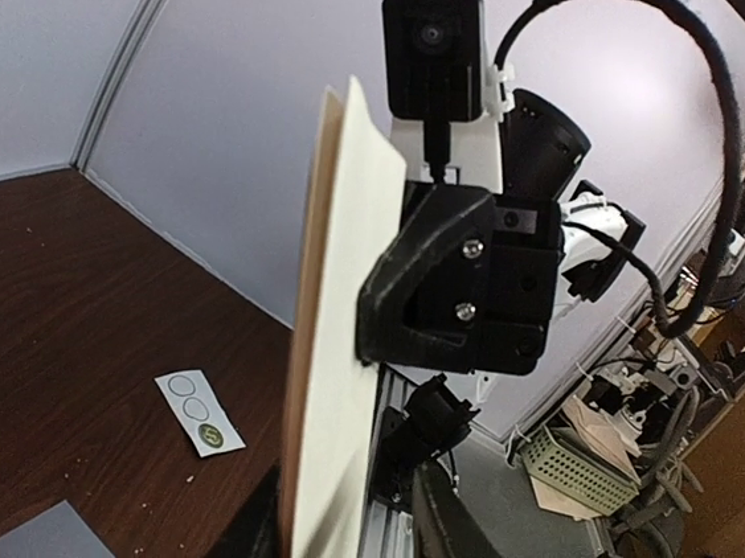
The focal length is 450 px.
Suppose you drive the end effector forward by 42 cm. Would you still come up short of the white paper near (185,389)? Nope.
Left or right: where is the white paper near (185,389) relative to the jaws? Left.
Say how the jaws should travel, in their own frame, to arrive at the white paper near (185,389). 19.4 cm left, 25.3 cm down, 30.6 cm forward.
